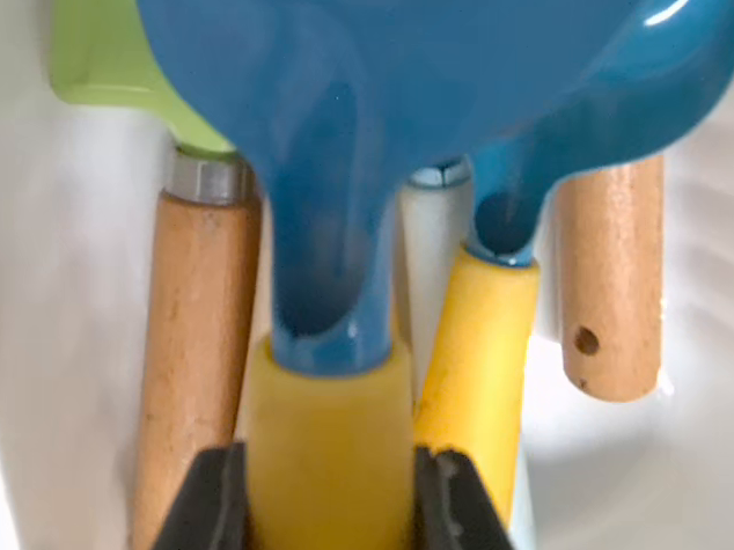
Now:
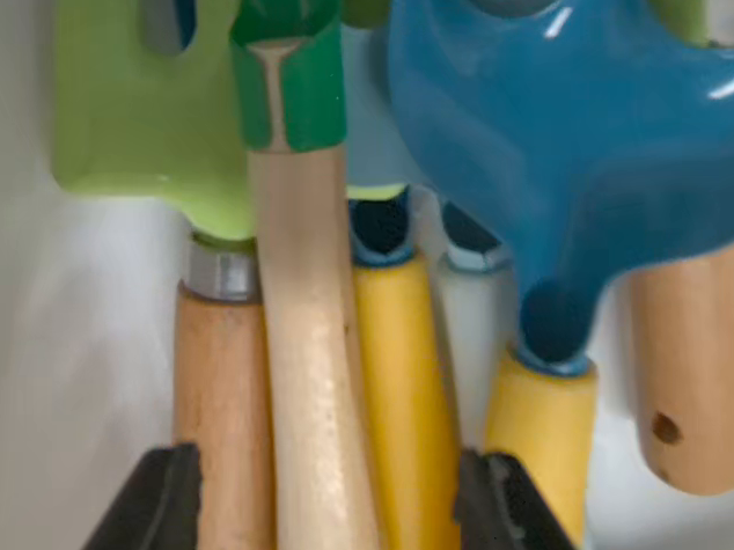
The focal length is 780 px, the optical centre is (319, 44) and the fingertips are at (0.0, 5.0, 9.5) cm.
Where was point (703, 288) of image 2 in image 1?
[624, 212]
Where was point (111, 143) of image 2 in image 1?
[106, 56]
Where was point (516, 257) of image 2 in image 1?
[475, 170]
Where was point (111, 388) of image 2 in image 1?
[89, 289]
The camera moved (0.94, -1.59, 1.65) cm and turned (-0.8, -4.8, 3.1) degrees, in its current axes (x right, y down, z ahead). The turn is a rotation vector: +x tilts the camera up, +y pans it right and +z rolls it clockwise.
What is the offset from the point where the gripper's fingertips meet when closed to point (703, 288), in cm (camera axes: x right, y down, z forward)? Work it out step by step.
Match in image 1: (624, 212)
Lens distortion: small
With the camera's turn undone = (624, 212) rotated by (0.8, 4.8, -3.1) degrees = (710, 188)
Shift in y = 188 − 288 = -100 px
Pixels from centre = 188 − 44 = 144 px
Depth = (focal length × move down − pixels from centre × move ahead) / shift = (780 × (-1.59) − 144 × 1.65) / (-100) = (-1240.2 − 237.6) / (-100) = -1477.8 / (-100) = 14.8 cm
Right of the camera ≈ 7.3 cm
Down from the camera ≈ 4.3 cm
Offset = (right, down, depth) − fingertips = (7.3, 4.3, 14.8) − (0.0, 5.0, 9.5) = (7.3, -0.7, 5.3) cm
If I closed now, would that point be between the fingertips? no
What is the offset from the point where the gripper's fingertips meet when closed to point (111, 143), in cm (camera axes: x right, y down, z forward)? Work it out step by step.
Match in image 1: (106, 56)
Lens distortion: small
With the camera's turn undone = (106, 56) rotated by (0.8, 4.8, -3.1) degrees = (175, 55)
Shift in y = 55 − 143 = -88 px
Pixels from centre = 55 − 44 = 11 px
Depth = (focal length × move down − pixels from centre × move ahead) / shift = (780 × (-1.59) − 11 × 1.65) / (-88) = (-1240.2 − 18.15) / (-88) = -1258.35 / (-88) = 14.3 cm
Right of the camera = (x − centre x) × depth / focal length = (111 − 319) × 14.3 / 780 = -3.8 cm
Down from the camera = (y − centre y) × depth / focal length = (143 − 44) × 14.3 / 780 = 1.8 cm
Offset = (right, down, depth) − fingertips = (-3.8, 1.8, 14.3) − (0.0, 5.0, 9.5) = (-3.8, -3.2, 4.8) cm
If I closed now, would that point be between the fingertips? no
